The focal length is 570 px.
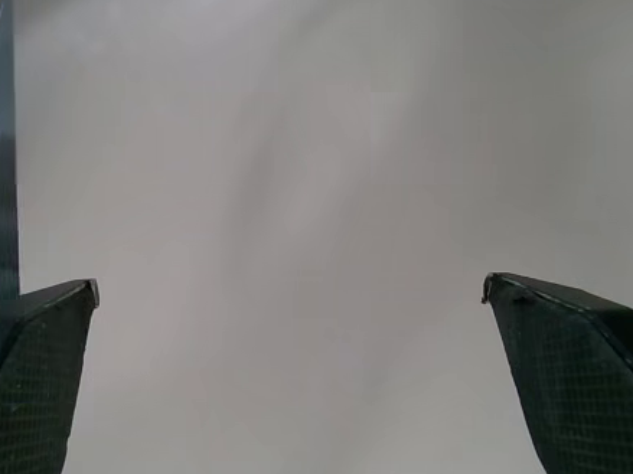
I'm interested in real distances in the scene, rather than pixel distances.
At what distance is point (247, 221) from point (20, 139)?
0.101 m

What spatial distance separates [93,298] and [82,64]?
0.157 m

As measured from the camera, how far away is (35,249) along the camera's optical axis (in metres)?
0.179

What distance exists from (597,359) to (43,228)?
170mm

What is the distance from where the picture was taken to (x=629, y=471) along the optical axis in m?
0.067

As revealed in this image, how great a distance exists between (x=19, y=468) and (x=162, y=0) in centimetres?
21.0

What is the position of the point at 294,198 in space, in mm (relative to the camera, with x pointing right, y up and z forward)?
(-7, 12, 178)

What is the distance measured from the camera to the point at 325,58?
0.203 metres

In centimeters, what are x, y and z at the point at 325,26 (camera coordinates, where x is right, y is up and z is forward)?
(0.3, 7.7, 21.0)

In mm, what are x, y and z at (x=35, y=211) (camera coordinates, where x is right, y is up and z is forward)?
(-97, 9, 190)

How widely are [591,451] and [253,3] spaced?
19.8 cm

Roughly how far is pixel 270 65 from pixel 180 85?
34 millimetres

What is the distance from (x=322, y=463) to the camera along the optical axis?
0.127 meters

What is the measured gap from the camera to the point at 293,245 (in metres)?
0.169

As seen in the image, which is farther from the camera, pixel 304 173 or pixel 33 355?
pixel 304 173

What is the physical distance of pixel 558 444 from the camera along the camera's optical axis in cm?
8.2

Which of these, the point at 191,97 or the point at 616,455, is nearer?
the point at 616,455

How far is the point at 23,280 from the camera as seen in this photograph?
17.2cm

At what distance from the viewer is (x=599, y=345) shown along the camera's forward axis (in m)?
0.072

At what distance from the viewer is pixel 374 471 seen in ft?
0.399
